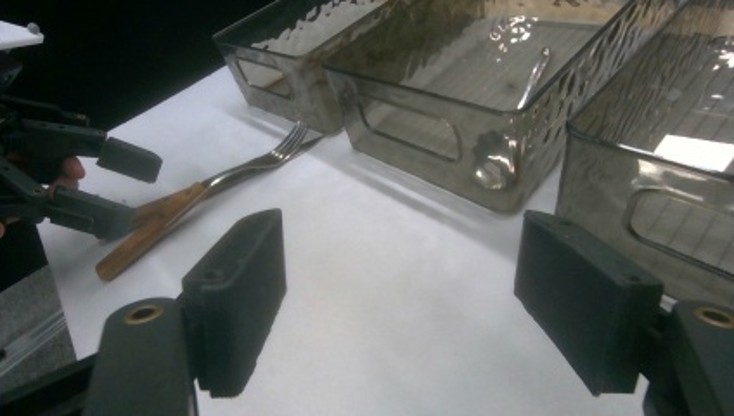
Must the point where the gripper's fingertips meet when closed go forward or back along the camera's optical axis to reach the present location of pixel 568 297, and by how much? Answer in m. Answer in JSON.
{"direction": "back", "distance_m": 0.033}

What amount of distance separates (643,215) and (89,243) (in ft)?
1.27

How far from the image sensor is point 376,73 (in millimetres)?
309

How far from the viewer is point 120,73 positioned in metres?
0.91

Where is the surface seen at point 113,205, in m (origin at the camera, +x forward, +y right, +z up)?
(0.228, -0.154, 0.002)

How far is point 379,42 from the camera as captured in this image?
300 mm

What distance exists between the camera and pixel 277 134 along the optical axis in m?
0.37

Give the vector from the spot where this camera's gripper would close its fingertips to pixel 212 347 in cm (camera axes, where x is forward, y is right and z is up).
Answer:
(-4.5, -3.7, -1.8)

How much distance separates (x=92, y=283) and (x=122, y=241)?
3.9cm

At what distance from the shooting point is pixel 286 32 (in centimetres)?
42.9

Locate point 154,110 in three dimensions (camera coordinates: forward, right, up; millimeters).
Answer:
(471, -266, 123)

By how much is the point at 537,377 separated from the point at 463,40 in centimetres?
32.8

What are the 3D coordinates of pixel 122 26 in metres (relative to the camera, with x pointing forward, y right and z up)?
(0.863, -0.565, 0.419)

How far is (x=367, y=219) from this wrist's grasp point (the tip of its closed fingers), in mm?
149

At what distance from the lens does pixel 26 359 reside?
106.1 centimetres

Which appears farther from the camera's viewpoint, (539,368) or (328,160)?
(328,160)

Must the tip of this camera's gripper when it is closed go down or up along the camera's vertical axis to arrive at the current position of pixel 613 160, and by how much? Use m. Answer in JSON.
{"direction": "up", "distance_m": 0.026}

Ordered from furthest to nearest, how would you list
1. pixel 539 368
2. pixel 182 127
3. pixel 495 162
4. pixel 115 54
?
1. pixel 115 54
2. pixel 182 127
3. pixel 495 162
4. pixel 539 368

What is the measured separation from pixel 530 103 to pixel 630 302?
0.14 metres

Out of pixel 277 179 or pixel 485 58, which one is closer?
pixel 277 179

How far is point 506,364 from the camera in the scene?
176 mm

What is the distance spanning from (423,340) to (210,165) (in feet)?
0.86

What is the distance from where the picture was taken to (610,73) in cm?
25.0

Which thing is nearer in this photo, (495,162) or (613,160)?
(613,160)

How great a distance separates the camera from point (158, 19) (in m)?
0.89

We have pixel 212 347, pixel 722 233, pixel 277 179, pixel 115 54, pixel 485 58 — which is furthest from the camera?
pixel 115 54

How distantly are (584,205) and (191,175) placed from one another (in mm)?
319
